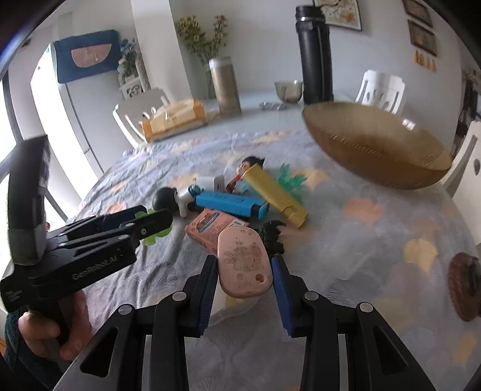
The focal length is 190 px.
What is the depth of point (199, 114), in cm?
45.5
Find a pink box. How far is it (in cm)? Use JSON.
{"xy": [206, 228], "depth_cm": 18.2}
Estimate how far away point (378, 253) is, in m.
0.145
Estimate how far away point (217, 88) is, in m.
0.454
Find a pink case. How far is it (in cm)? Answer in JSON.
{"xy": [244, 265], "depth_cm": 11.8}
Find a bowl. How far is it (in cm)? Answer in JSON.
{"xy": [289, 91], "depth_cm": 51.7}
